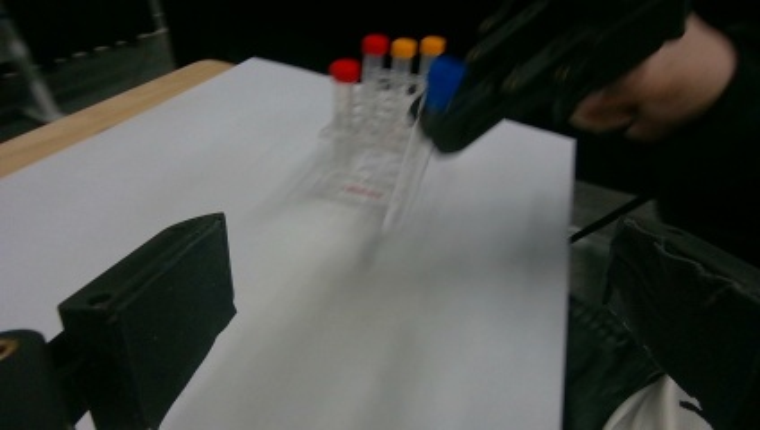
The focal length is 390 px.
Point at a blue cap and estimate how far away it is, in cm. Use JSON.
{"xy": [447, 67], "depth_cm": 18.4}
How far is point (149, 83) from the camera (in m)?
0.568
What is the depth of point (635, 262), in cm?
8.0
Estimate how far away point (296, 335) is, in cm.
26.4
